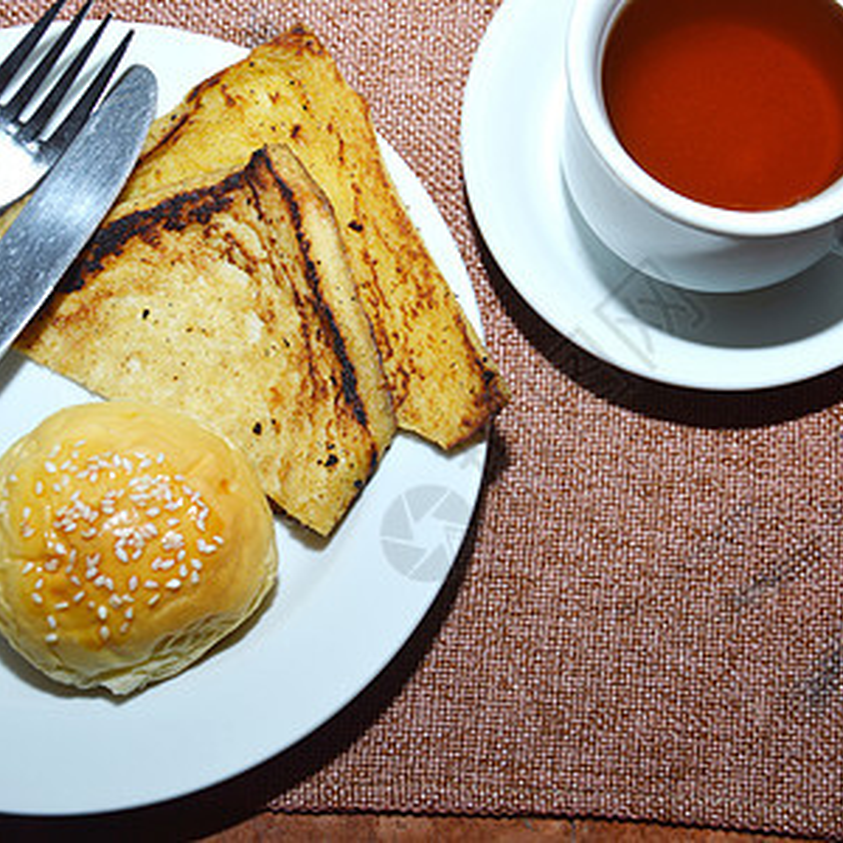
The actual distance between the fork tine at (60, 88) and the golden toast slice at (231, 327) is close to 8 cm.
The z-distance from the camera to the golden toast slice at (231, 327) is 47 cm.
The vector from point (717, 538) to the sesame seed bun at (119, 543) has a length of 18 cm.
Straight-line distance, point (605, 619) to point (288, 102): 18 cm.
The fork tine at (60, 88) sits 47 cm from the camera.
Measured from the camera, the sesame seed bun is 45 cm away.
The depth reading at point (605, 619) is 51 cm.
